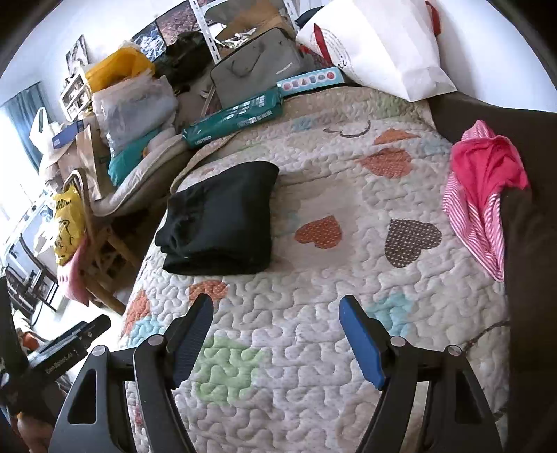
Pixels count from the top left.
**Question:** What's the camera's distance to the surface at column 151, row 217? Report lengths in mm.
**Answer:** 1306 millimeters from the camera.

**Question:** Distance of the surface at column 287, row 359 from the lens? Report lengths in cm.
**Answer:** I'd estimate 18.4 centimeters.

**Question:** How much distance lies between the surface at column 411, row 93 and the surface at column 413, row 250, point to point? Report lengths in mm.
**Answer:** About 398 millimeters apart.

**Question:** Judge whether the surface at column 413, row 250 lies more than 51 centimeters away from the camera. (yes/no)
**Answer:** No.

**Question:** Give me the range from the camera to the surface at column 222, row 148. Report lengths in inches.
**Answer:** Approximately 23.1 inches.

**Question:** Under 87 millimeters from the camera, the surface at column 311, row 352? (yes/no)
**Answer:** No.

